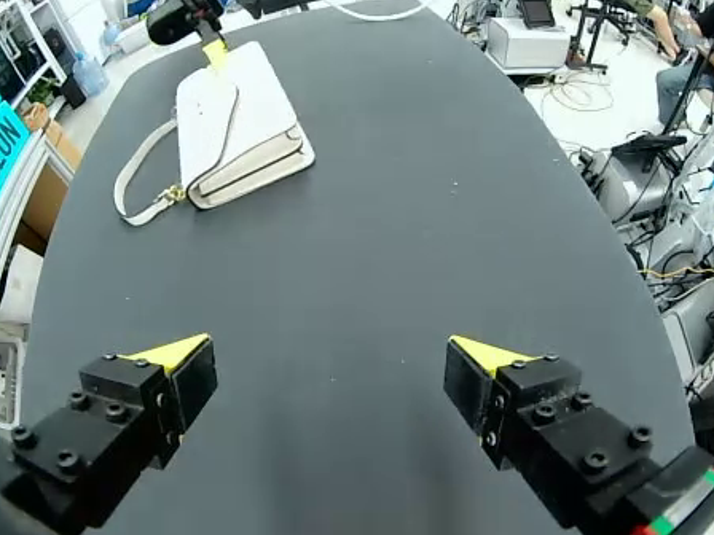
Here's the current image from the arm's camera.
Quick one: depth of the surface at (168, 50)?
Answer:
approximately 243.0 cm
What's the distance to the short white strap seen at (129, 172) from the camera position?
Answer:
approximately 37.2 cm
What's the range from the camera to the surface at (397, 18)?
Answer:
approximately 50.1 cm
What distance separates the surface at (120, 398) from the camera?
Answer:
approximately 6.3 cm
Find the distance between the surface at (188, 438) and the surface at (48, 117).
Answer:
approximately 111.1 cm
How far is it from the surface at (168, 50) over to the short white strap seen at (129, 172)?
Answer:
approximately 325.3 cm
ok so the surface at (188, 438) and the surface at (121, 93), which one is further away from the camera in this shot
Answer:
the surface at (121, 93)
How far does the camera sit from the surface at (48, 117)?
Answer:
approximately 64.5 cm
